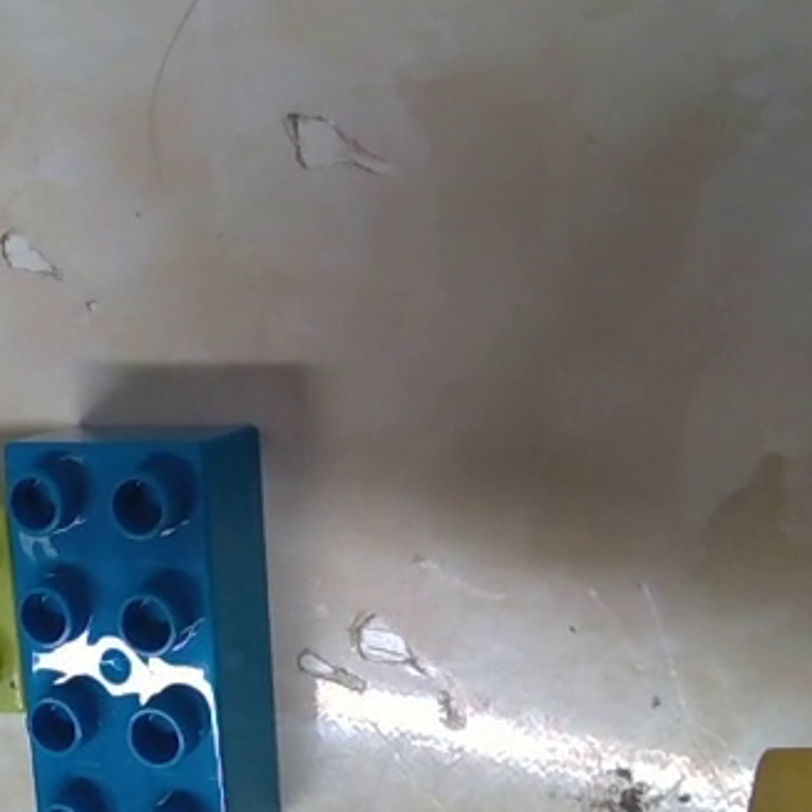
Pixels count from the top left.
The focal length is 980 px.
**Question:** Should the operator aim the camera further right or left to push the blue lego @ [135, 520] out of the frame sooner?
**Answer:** right

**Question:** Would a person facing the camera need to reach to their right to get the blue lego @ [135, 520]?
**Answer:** yes

